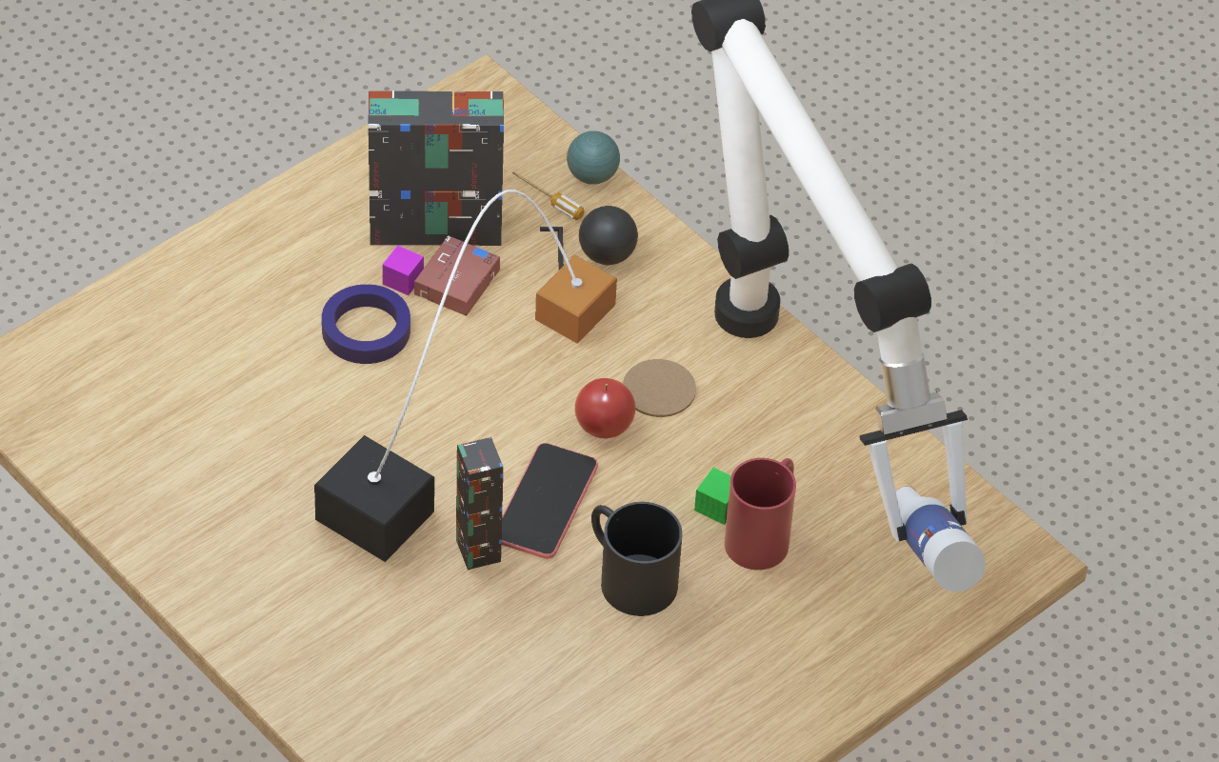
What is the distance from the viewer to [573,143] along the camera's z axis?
15.376ft

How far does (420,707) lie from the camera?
419.2cm

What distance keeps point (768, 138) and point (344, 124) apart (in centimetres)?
65.4

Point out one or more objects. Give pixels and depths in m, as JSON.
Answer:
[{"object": "coaster", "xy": [660, 387], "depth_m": 4.502}, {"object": "mug", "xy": [760, 512], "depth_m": 4.254}]

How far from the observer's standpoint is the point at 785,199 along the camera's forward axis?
574.3 cm

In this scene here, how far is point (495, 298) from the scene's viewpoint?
180.65 inches

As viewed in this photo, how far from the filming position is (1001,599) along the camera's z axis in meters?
4.320

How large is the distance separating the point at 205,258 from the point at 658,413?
60.0 cm

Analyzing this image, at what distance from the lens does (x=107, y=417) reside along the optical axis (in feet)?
14.582

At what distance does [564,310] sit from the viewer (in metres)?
4.517

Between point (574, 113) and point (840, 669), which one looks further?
point (574, 113)

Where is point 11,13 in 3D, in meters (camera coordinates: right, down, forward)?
(-0.941, -0.578, 5.940)

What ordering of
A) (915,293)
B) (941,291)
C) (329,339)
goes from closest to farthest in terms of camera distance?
(915,293) → (329,339) → (941,291)

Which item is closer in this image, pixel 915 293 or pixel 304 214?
pixel 915 293

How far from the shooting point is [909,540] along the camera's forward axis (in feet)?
13.971

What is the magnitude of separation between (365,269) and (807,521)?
2.130 ft

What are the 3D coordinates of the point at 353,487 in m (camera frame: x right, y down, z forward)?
(-0.292, 0.121, 4.303)

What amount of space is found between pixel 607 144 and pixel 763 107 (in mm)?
446
